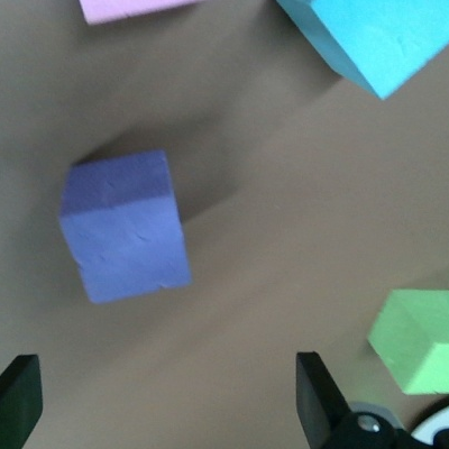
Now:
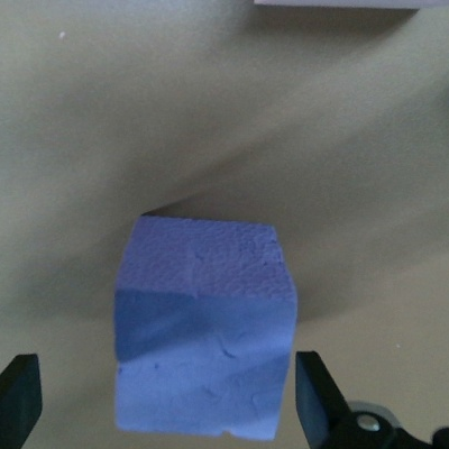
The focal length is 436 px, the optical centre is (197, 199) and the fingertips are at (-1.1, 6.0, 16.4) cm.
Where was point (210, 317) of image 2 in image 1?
[124, 220]
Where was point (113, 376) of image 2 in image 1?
[78, 272]
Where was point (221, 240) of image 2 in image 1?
[126, 169]
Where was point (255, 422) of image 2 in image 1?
[175, 275]
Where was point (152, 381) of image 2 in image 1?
[103, 268]
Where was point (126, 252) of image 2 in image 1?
[63, 194]
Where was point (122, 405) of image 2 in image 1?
[91, 288]
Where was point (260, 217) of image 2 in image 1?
[153, 145]
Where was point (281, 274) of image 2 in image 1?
[163, 181]
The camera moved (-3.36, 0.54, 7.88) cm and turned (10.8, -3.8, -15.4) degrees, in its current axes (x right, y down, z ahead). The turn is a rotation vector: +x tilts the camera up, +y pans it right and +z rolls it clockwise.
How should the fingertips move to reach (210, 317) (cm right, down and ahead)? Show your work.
In image 1: (124, 220)
Lens distortion: small
With the camera's turn undone = (124, 220) rotated by (-10.8, 3.8, 15.4) degrees = (138, 286)
Disparity in x = 138 - 210 = -72 px
Pixels from centre = 138 - 197 = -59 px
Depth = (focal length · move right - pixels from centre · move ahead) / disparity = (436 · (-3.36) - (-59) · 7.88) / (-72) = (-1464.96 - (-464.92)) / (-72) = -1000.04 / (-72) = 13.9 cm
Right of the camera = (x - centre x) · depth / focal length = (210 - 197) · 13.9 / 436 = 0.4 cm
Down from the camera = (y - centre y) · depth / focal length = (317 - 199) · 13.9 / 436 = 3.8 cm
From the fingertips = (right, down, depth) - fingertips = (0.4, 3.8, 13.9) - (-1.1, 6.0, 16.4) = (1.5, -2.2, -2.5) cm
Would the fingertips close on that exact spot? no
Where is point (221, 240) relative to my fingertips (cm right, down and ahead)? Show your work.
In image 1: (126, 169)
Lens distortion: small
With the camera's turn undone = (126, 169) rotated by (-10.8, 3.8, 15.4) degrees = (155, 237)
Disparity in x = 155 - 221 = -66 px
Pixels from centre = 155 - 197 = -42 px
Depth = (focal length · move right - pixels from centre · move ahead) / disparity = (436 · (-3.36) - (-42) · 7.88) / (-66) = (-1464.96 - (-330.96)) / (-66) = -1134 / (-66) = 17.2 cm
Right of the camera = (x - centre x) · depth / focal length = (221 - 197) · 17.2 / 436 = 0.9 cm
Down from the camera = (y - centre y) · depth / focal length = (240 - 199) · 17.2 / 436 = 1.6 cm
From the fingertips = (right, down, depth) - fingertips = (0.9, 1.6, 17.2) - (-1.1, 6.0, 16.4) = (2.0, -4.4, 0.8) cm
Would the fingertips close on that exact spot? no
